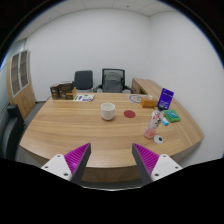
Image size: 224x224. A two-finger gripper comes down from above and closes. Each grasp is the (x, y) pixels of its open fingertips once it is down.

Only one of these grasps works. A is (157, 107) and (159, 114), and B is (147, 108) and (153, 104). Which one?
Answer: A

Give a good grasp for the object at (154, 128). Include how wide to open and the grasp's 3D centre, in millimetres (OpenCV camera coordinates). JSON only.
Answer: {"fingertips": [[153, 108], [165, 113]], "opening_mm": 70, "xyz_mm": [232, -3, 382]}

